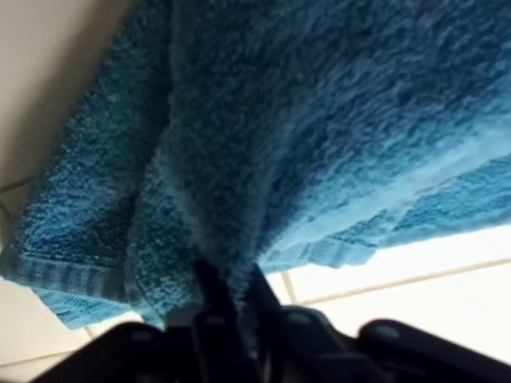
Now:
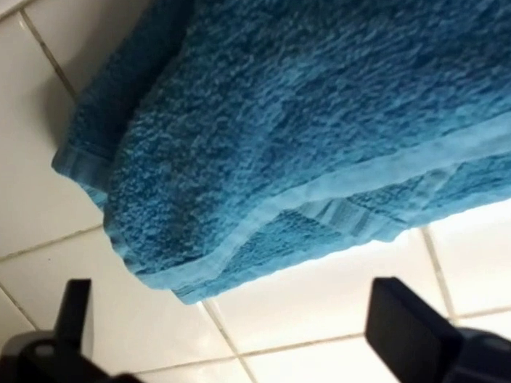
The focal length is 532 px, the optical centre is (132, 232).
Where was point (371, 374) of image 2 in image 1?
hidden
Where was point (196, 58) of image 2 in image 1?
moved
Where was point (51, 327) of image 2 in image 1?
out of view
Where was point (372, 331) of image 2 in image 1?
moved
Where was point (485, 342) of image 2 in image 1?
on the gripper
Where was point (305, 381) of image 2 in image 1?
hidden
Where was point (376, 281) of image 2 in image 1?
moved
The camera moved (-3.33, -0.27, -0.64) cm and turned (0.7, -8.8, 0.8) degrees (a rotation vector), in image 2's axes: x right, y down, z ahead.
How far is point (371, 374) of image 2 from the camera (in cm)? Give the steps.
In image 1: hidden, so can't triangulate
Depth ~ 29.6 cm
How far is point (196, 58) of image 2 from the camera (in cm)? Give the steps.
In image 1: it moved, so can't triangulate
Depth ~ 17.5 cm
